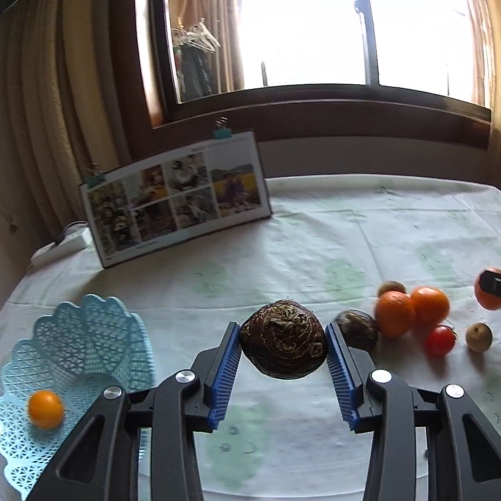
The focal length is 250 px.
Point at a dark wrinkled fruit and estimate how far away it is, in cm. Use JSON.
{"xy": [282, 339], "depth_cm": 10.4}
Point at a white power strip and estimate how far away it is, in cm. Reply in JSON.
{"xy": [79, 240], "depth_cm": 39.8}
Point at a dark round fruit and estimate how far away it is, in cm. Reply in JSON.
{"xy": [357, 326], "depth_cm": 19.0}
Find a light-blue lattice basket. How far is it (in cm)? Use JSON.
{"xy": [92, 346], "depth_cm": 19.5}
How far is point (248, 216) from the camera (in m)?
0.388
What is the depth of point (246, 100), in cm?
69.1
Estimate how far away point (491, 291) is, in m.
0.153
